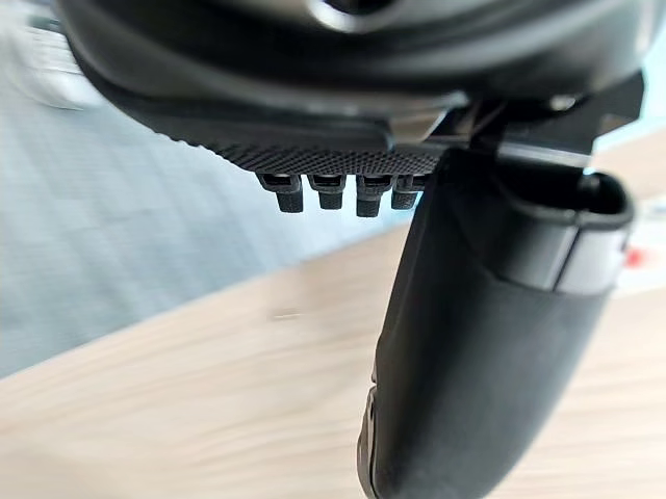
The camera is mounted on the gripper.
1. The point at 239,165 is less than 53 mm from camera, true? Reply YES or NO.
NO
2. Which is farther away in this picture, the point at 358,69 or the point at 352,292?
the point at 352,292
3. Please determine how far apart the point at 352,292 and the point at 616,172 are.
138 mm
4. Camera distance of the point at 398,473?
64 mm
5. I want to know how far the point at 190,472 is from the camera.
251 mm
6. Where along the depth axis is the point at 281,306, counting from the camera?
199 mm
